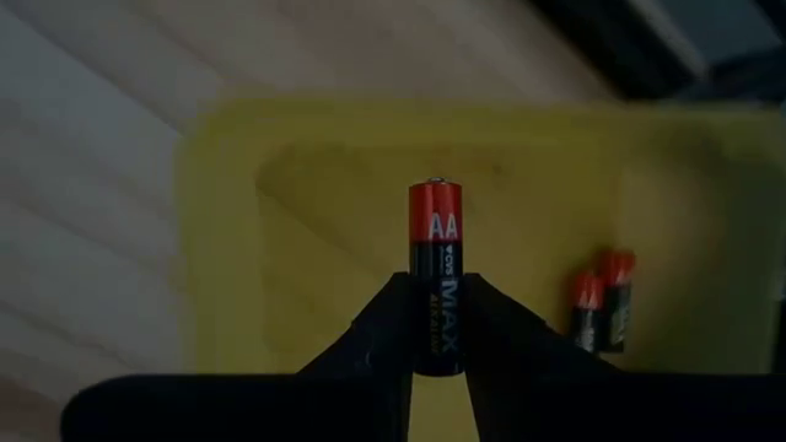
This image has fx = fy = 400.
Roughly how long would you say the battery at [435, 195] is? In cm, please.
around 4.7 cm
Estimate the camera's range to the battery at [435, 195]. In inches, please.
around 3.8 in
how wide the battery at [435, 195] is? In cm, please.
around 1.1 cm
